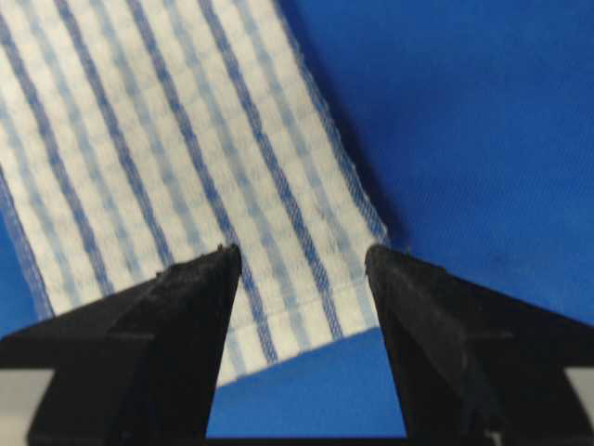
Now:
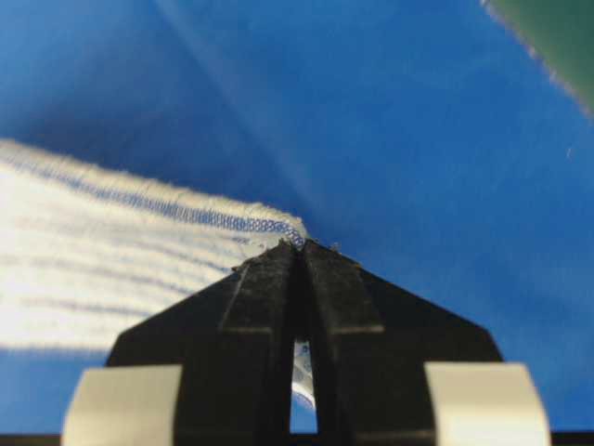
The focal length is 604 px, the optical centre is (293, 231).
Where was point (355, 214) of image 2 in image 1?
out of view
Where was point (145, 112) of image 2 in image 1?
out of view
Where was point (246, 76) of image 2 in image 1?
out of view
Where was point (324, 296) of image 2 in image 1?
on the gripper
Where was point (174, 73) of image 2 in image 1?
out of view
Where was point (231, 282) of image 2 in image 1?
on the gripper
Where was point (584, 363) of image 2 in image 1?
out of view
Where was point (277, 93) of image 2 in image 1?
out of view
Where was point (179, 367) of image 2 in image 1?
on the gripper
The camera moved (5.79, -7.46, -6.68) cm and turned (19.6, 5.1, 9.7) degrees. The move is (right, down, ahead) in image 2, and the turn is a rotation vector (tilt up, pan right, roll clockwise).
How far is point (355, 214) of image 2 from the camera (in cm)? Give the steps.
Match in image 1: out of view, so can't triangulate
Estimated depth ≈ 34.5 cm
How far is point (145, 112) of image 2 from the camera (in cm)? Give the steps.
Match in image 1: out of view, so can't triangulate
Estimated depth ≈ 37.0 cm
